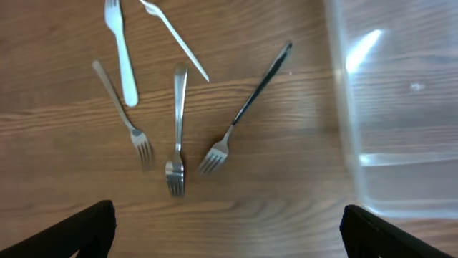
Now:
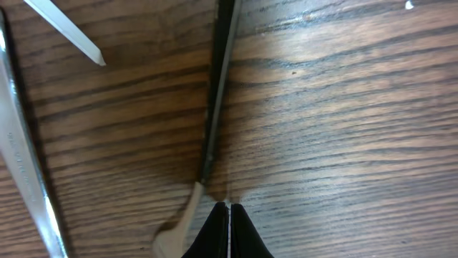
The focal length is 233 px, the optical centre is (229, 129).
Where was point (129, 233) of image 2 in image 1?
[201, 139]
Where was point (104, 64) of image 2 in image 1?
[208, 81]
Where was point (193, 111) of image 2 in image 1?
[230, 97]
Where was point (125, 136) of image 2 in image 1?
[209, 103]
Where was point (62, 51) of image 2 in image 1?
[198, 77]
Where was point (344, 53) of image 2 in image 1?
[274, 84]
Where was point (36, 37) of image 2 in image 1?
[193, 73]
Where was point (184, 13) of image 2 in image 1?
[231, 70]
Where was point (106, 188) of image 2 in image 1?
[198, 120]
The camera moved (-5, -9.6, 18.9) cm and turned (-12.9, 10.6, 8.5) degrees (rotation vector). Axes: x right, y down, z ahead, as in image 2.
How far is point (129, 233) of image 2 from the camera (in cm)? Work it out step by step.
Same point in image 1: (201, 139)
Lens distortion: small
With the camera's turn undone = (201, 139) rotated by (12.9, -10.6, -8.5) degrees = (153, 93)
Shift in y = 93 − 233 = -140 px
Pixels from centre = 93 − 129 = -36 px
Depth = (focal length × move down − pixels from centre × move ahead) ÷ shift = (233 × (-9.6) − (-36) × 18.9) ÷ (-140) = (-2236.8 − (-680.4)) ÷ (-140) = -1556.4 ÷ (-140) = 11.1 cm
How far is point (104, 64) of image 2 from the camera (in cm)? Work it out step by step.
Same point in image 1: (208, 81)
Lens distortion: small
With the camera's turn undone = (208, 81) rotated by (12.9, -10.6, -8.5) degrees = (148, 27)
Shift in x = 148 − 104 = 44 px
Pixels from centre = 148 − 229 = -81 px
Depth = (focal length × move right − pixels from centre × move ahead) ÷ shift = (233 × (-5) − (-81) × 18.9) ÷ 44 = (-1165 − (-1530.9)) ÷ 44 = 365.9 ÷ 44 = 8.3 cm
